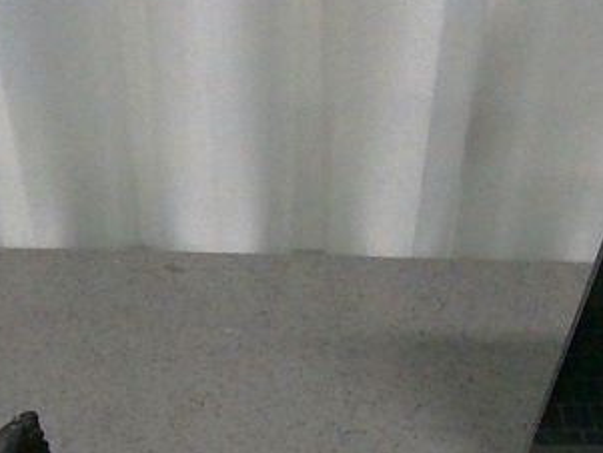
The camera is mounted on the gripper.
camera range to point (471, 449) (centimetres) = 44.0
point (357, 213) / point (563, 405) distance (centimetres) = 27.0
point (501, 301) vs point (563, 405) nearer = point (563, 405)
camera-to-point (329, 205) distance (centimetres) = 61.1
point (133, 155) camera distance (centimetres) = 59.6
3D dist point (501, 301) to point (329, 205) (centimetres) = 14.6
